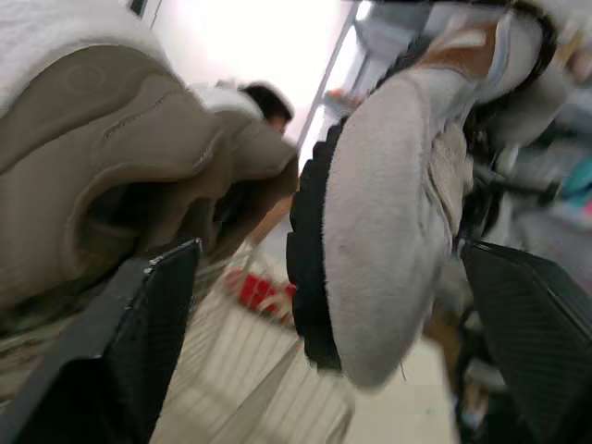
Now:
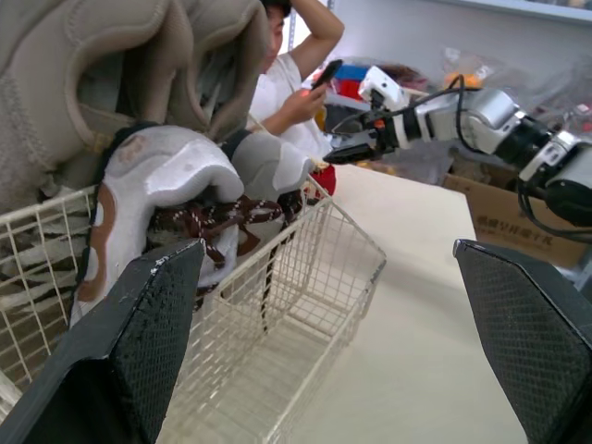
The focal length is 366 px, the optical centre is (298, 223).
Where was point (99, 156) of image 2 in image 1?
hidden
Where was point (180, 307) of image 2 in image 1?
on the gripper
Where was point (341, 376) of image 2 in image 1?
out of view
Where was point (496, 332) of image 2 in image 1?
on the gripper
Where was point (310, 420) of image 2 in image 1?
out of view
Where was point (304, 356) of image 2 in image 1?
out of view
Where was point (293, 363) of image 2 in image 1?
out of view
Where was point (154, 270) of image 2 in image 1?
on the gripper
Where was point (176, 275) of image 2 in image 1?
on the gripper
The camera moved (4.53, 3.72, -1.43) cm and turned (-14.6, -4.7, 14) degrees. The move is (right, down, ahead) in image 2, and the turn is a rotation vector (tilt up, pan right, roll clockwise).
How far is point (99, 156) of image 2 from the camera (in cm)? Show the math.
Same point in image 1: hidden, so can't triangulate
Estimated depth ≈ 18.7 cm
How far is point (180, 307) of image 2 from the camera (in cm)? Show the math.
Same point in image 1: it moves with the camera, so can't triangulate
Estimated depth ≈ 8.3 cm
